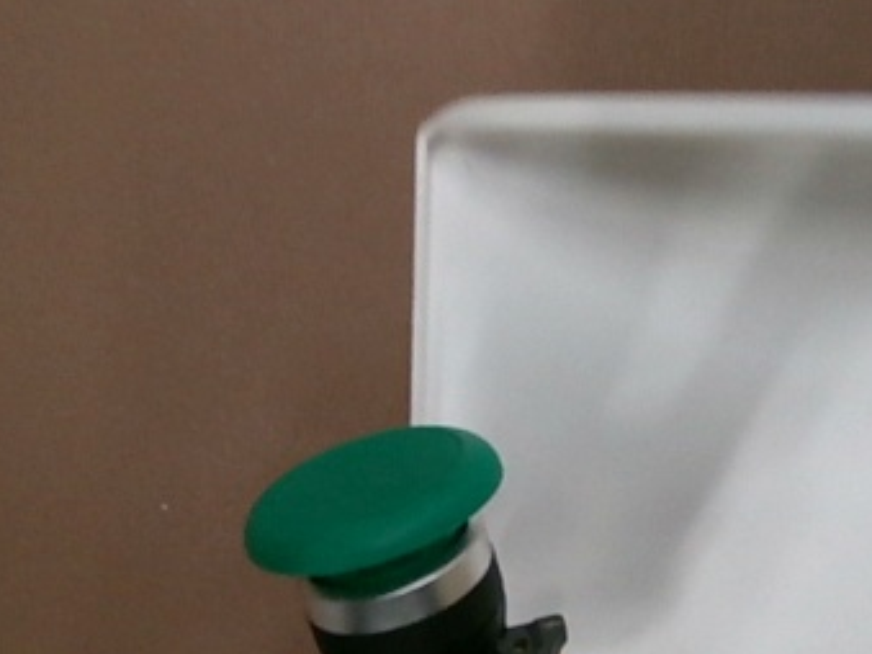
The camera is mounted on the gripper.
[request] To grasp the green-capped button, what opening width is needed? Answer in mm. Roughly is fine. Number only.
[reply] 37
